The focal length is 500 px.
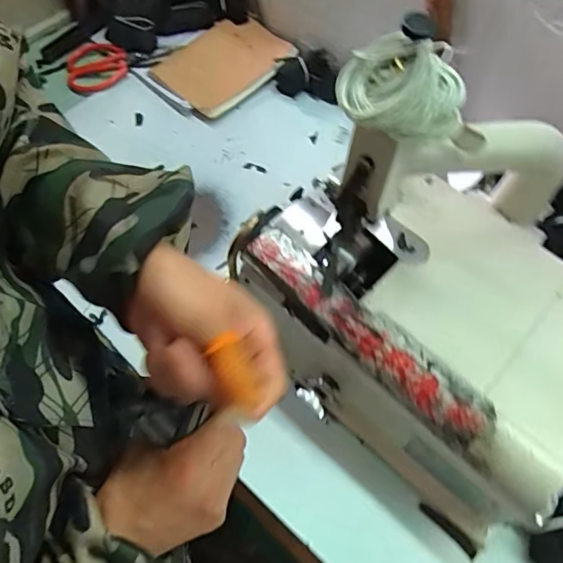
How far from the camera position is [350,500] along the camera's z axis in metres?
0.52

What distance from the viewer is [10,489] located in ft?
0.78

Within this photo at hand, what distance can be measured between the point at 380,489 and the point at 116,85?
0.69 metres

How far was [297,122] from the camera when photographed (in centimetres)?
76.7

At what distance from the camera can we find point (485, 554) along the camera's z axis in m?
0.50

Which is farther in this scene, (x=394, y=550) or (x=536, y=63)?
(x=536, y=63)

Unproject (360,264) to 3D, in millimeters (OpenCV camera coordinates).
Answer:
(81, -18, 514)

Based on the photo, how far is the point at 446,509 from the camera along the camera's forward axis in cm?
51.0

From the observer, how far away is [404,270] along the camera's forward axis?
48.9 cm

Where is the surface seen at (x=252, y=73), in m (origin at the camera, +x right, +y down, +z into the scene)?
(-0.045, -0.318, 0.774)

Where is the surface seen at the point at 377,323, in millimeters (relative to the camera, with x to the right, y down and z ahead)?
(89, 38, 464)

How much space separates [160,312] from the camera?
29.5 cm

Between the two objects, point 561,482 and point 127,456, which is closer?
point 127,456

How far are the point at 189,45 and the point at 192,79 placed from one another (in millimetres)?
68

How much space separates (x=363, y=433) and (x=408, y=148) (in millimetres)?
309

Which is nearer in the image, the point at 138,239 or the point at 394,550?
the point at 138,239

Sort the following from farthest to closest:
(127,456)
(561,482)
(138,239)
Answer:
(561,482) → (127,456) → (138,239)

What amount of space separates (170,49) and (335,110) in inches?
11.11

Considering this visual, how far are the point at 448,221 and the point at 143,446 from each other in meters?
0.37

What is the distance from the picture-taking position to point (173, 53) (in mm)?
800

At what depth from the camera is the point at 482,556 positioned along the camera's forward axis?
499 mm

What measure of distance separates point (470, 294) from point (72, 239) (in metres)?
0.36

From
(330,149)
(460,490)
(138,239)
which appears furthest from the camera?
(330,149)
